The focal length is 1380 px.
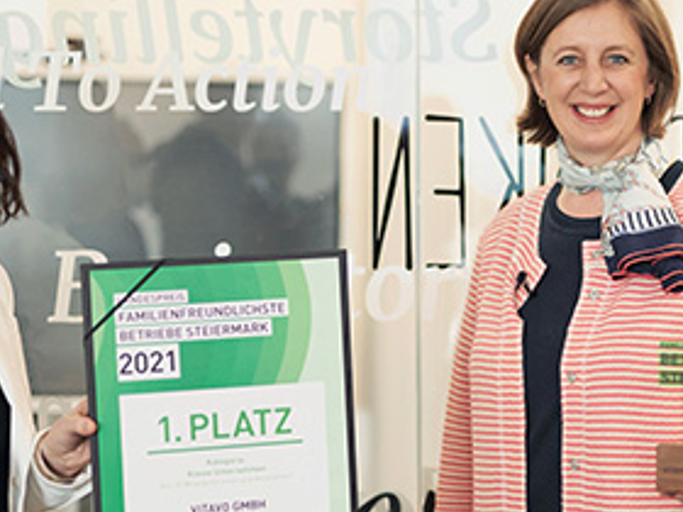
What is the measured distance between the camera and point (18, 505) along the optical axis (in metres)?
2.10

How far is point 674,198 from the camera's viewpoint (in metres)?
1.99

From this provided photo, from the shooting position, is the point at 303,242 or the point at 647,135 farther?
the point at 303,242

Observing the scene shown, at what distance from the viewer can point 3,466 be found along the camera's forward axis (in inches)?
81.9

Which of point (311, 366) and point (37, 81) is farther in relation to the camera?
point (37, 81)

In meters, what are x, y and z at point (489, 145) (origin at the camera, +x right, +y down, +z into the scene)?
(0.31, -0.23, 2.91)

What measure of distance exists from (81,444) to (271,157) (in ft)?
3.07

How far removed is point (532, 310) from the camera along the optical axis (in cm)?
203

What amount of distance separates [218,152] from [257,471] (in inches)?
38.9

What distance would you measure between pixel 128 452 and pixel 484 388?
55cm

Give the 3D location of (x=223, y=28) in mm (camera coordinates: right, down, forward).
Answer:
(-245, -478, 2986)

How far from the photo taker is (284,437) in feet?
7.12

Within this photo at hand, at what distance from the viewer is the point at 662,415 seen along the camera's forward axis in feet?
6.21

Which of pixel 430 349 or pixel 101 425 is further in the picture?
pixel 430 349

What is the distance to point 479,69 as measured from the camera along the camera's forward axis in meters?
2.92

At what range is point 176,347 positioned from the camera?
2159mm

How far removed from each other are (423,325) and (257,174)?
1.55ft

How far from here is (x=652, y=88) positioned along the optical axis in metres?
2.09

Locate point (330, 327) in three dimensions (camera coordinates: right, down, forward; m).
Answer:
(-0.02, 0.11, 2.19)

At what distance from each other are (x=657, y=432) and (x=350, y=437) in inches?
20.5

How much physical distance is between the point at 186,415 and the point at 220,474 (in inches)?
4.1
